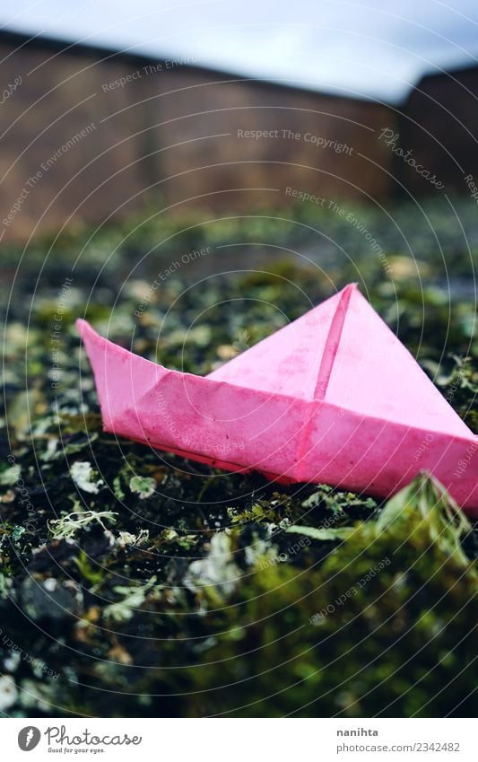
**In this picture, how far from the camera is the origami boat @ (298, 407)? In cm, please. Roughly is fine. Say it as you would aloud.**
Twenty centimetres.

**What's the distance from my viewpoint to the spot at (281, 376)? In cm, please. Roughly is fine. Say it as you would aloud.**
Twenty-one centimetres.

**Estimate, in the real 3D scene, the distance from the spot at (433, 496) to the origami boat @ (298, 407). In cm, please. Roughly is fine. Say it as you would aloud.**
Four centimetres.

**Estimate the camera's range to the spot at (433, 496). In cm, please. Roughly is fine. Say it as you would aloud.**
Nineteen centimetres.

**Distance between the spot at (281, 376) and the spot at (109, 564) please
In cm, please. Roughly is fine. Say it as you would aloud.**
Seven centimetres.

**What distance is the spot at (109, 564) from the camera at? In cm, please. Roughly is fine. Say it as you would aloud.**
Twenty centimetres.

**How far is the spot at (207, 522) from where the picture was taken? In cm, please. Roughly is fine. Say it as you would aloud.**
Twenty-one centimetres.

